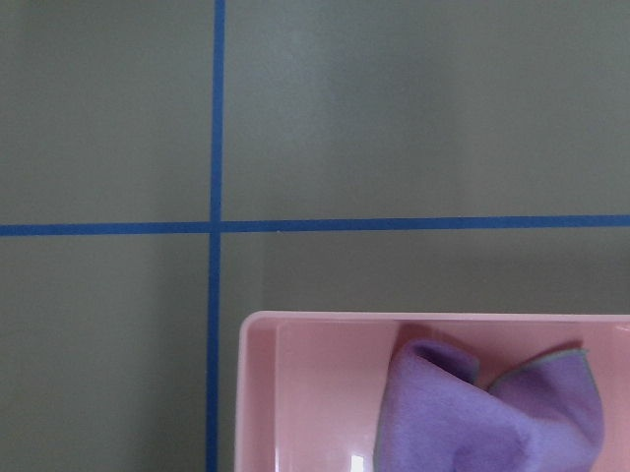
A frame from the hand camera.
[request] Depth estimate for point (383, 227), please.
A. 405 mm
B. 657 mm
[reply] A.
[request] How far into the scene is point (146, 301), counting from the camera?
A. 129 mm
B. 276 mm
C. 403 mm
D. 189 mm
[reply] C.
[request] What's the distance between point (332, 162) and point (560, 346)?
A. 167 mm
B. 252 mm
[reply] B.
[request] How far is point (480, 300) from where the picture was taken?
A. 395 mm
B. 201 mm
C. 776 mm
[reply] A.
[request] please estimate depth for point (332, 162)
A. 649 mm
B. 414 mm
[reply] B.
